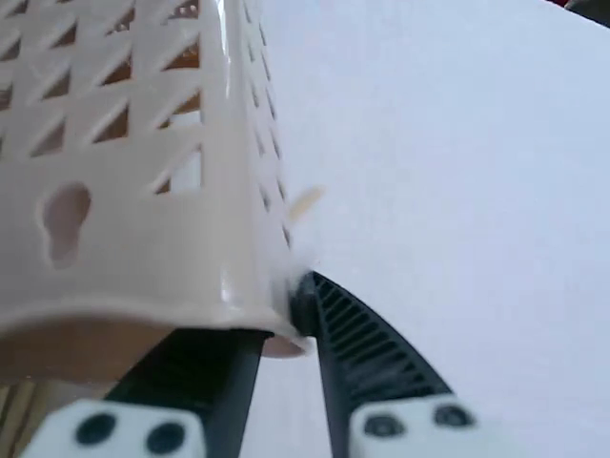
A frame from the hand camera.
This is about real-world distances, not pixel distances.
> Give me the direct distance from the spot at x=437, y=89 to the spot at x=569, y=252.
0.137 m.
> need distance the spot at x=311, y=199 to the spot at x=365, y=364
0.151 m.
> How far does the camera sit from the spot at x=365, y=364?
0.094 m.
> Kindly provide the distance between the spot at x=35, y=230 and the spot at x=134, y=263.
0.024 m.
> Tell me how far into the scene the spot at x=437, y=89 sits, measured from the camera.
0.291 m.
